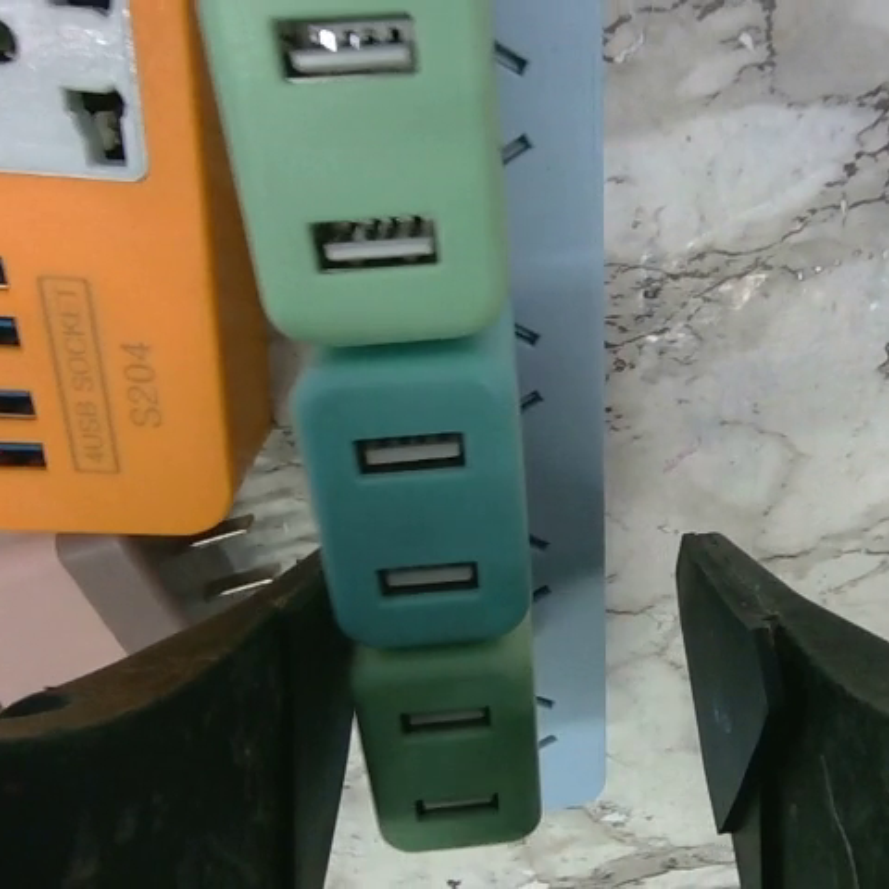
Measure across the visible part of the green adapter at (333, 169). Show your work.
True span ≈ 2.6 cm
Opposite edges: (235, 175), (501, 159)
Span in pixels = √((501 - 235)² + (175 - 159)²) = 266 px
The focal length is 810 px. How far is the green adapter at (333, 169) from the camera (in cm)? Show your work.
Depth = focal length · true span / span in pixels = 810 · 2.6 / 266 = 7.9 cm
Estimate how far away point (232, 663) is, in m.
0.086
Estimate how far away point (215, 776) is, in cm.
7.8
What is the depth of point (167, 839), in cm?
6.9
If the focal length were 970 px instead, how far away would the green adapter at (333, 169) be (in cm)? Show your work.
Depth = focal length · true span / span in pixels = 970 · 2.6 / 266 = 9.5 cm
